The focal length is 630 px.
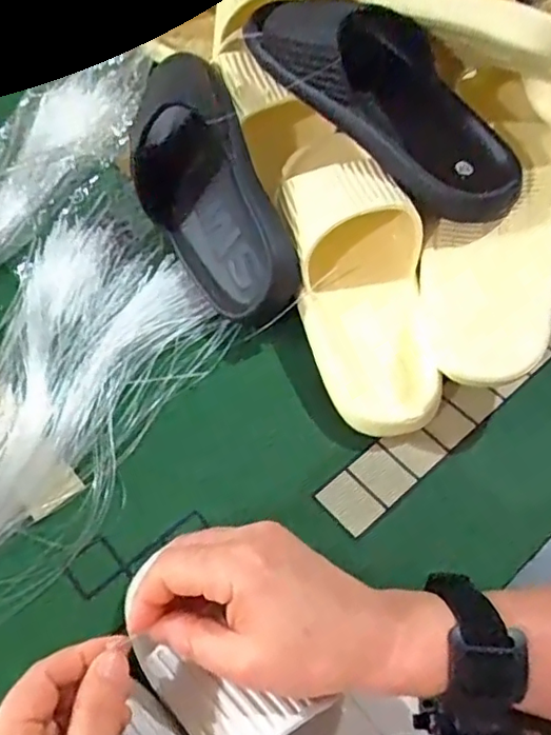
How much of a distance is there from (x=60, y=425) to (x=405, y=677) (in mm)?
288

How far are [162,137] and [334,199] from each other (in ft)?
0.493

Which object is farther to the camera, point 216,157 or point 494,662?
point 216,157

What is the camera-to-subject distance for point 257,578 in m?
0.282

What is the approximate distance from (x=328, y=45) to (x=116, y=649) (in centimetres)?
41.8

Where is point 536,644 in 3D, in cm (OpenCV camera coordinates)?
(12.0, 12.7, 28.7)

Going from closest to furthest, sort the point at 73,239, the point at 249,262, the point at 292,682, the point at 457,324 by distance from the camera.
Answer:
the point at 292,682
the point at 457,324
the point at 249,262
the point at 73,239

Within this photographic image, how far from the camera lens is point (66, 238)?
0.561 meters

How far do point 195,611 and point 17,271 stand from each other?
0.351 m

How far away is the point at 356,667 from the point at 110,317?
32.7 cm

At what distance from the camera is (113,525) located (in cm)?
42.1

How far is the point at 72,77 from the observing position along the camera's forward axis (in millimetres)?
669

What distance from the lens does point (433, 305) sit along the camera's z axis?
45.3 cm

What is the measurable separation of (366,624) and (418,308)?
0.242 metres

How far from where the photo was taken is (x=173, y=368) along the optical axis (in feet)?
1.581

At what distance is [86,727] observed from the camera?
0.894ft

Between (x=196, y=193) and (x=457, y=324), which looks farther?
(x=196, y=193)

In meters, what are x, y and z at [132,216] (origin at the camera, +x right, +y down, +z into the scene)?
(-0.132, -0.139, 0.583)

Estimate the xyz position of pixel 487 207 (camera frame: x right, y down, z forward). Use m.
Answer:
(0.158, -0.119, 0.469)

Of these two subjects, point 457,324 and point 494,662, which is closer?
point 494,662

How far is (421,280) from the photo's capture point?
46.2cm

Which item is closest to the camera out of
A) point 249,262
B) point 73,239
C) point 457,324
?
point 457,324

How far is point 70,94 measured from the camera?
0.654 m
